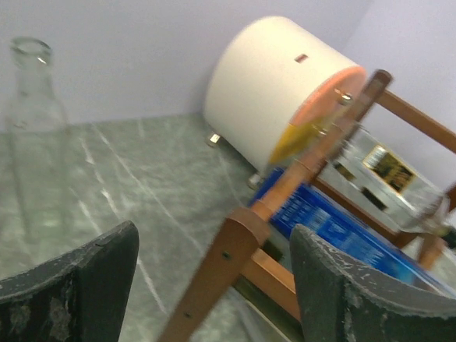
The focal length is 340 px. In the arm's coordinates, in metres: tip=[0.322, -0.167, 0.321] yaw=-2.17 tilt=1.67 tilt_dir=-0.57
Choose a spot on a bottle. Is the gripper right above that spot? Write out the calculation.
Bottle: at (36, 117)
Going straight down, the gripper lands: below the picture
Error right in the picture ≈ -0.142 m
Error up in the picture ≈ 0.166 m
Picture right, in the arm's axes = (cos(yaw), sin(yaw)) = (cos(-2.17), sin(-2.17)) = (-0.564, -0.826)
Picture up, in the arm's axes = (-sin(yaw), cos(yaw)) = (0.826, -0.564)
Move = error right × picture right + error up × picture up = -0.142 × (-0.564, -0.826) + 0.166 × (0.826, -0.564) = (0.217, 0.024) m
Target = tip + move = (0.322, -0.167) + (0.217, 0.024) = (0.539, -0.143) m
Length of the move = √(0.217² + 0.024²) = 0.218 m
Lined up (within 0.02 m)? 0.218 ≥ 0.02, so no
